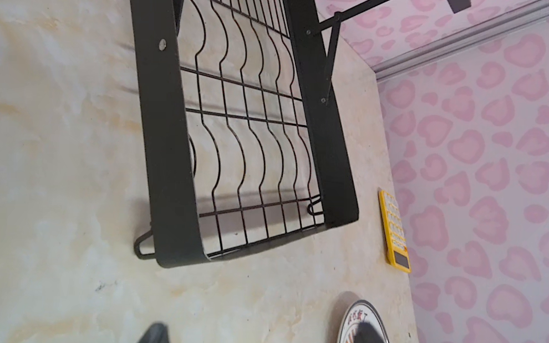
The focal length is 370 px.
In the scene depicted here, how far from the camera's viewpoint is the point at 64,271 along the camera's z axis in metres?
0.247

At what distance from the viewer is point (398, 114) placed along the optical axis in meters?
0.934

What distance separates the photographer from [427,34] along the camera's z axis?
2.796 feet

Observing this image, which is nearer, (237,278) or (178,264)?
(178,264)

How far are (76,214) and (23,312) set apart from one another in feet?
0.204

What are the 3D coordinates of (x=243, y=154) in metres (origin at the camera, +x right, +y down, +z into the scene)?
(-0.034, -0.018, 0.403)

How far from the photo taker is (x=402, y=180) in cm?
90.3

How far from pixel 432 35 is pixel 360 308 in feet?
2.025

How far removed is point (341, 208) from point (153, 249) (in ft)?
0.870

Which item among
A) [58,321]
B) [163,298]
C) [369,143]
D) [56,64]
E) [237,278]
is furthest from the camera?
[369,143]

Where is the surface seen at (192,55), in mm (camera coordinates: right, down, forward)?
(-84, -111, 366)

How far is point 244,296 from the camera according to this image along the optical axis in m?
0.385

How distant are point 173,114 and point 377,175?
1.907 ft

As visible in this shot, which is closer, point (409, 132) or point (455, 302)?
point (455, 302)

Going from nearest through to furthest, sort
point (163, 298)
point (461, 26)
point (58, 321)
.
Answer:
point (58, 321), point (163, 298), point (461, 26)

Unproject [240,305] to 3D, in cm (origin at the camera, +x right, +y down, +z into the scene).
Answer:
(-3.4, 12.0, 37.7)

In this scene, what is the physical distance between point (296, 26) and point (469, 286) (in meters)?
0.605

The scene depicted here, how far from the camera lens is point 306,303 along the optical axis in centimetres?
47.0

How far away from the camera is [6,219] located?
0.224 m

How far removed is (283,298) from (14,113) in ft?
1.042

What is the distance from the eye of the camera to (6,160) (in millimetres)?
228

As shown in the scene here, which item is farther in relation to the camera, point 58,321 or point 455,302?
point 455,302

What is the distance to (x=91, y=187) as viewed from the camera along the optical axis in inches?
10.67
